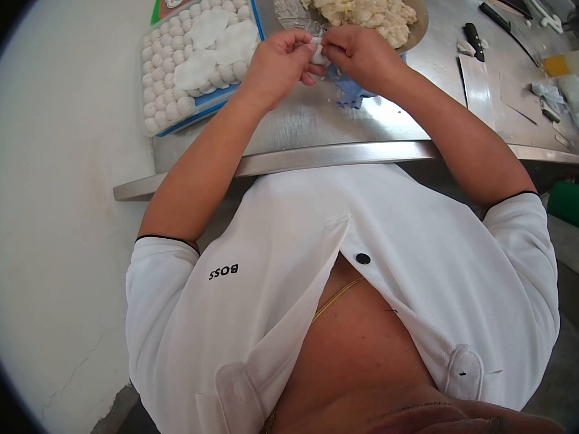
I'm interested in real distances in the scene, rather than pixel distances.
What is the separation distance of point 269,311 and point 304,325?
1.03 inches

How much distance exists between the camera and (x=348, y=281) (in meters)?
0.16

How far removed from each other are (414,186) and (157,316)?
12.27 inches

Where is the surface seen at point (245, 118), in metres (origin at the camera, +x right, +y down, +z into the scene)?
(-0.052, -0.111, 0.232)

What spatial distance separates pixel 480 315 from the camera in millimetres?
103

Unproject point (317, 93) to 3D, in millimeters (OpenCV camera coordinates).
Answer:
(54, -250, 397)

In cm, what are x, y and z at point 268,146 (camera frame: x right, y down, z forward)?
(-4.6, -14.5, 44.4)

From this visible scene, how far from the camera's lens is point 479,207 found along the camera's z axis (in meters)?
0.21

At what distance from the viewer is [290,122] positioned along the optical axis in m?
0.42

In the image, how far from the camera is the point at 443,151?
224mm

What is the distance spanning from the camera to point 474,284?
0.12 m

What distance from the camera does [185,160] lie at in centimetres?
24.6

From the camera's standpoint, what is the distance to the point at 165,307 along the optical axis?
175 millimetres

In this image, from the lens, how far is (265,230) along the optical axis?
0.21 metres
